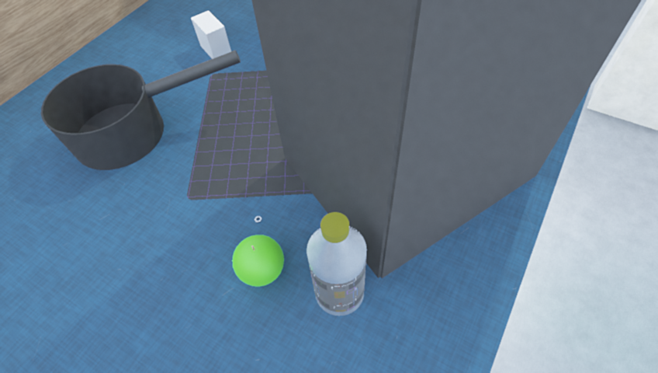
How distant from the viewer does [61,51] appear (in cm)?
90.9

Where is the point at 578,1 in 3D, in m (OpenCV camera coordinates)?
(0.215, -0.159, 0.362)

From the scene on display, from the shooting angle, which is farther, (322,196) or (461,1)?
(322,196)

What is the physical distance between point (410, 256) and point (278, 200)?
0.228 metres

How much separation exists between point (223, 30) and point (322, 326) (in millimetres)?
618

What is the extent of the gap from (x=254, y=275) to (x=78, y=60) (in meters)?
0.700

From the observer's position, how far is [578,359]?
4.041 feet

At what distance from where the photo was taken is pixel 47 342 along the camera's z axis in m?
0.567

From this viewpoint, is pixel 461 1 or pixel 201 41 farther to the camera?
pixel 201 41

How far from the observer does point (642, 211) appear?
150.3 centimetres

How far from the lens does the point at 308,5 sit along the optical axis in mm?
373

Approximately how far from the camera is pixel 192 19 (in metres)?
0.866

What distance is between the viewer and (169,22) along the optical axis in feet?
3.233

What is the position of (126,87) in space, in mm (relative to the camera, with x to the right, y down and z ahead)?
(-382, -187, 791)

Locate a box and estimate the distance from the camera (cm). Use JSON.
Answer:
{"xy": [211, 34], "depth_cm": 84.2}

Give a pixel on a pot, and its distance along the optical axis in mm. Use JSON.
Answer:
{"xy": [109, 103], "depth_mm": 814}

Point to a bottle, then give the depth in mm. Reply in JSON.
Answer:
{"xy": [337, 265], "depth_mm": 455}

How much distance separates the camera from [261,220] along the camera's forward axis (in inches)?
25.88

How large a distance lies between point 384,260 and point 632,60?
1577 mm

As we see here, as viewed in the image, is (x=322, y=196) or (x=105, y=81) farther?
(x=105, y=81)
